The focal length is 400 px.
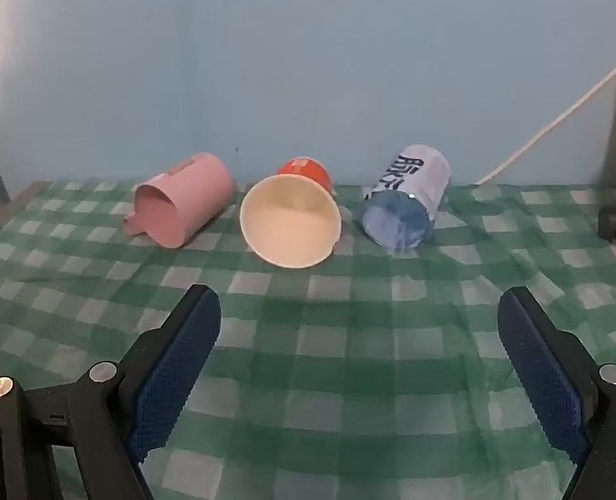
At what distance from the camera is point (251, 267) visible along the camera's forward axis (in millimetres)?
373

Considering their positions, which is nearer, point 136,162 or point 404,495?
point 404,495

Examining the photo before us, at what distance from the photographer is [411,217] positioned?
0.348 m

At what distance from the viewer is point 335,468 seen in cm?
21.1

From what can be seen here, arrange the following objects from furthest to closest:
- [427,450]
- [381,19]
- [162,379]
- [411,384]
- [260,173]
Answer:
[260,173], [381,19], [411,384], [427,450], [162,379]

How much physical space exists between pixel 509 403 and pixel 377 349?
10.1cm

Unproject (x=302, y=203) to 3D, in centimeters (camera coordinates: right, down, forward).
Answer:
(-0.5, -4.2, 35.7)

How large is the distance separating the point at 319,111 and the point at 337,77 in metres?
0.046

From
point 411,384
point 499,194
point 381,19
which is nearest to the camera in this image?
point 411,384

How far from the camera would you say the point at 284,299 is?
0.334m

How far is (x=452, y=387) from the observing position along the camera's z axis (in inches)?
9.60

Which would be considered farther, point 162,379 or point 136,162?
point 136,162

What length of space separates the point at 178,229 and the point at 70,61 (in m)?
0.320

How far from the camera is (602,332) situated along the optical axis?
245 mm

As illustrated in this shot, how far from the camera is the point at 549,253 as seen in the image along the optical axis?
333 millimetres

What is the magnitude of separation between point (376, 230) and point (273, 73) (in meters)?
0.217

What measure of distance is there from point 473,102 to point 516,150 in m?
0.083

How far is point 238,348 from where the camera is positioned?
0.962ft

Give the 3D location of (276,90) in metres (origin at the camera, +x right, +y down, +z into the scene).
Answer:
(-0.040, -0.183, 0.435)

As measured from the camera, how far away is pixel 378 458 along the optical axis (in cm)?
21.2

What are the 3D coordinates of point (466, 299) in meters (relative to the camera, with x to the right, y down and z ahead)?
(0.128, 0.044, 0.306)

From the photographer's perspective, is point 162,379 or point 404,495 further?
point 404,495

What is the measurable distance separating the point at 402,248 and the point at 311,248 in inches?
3.41
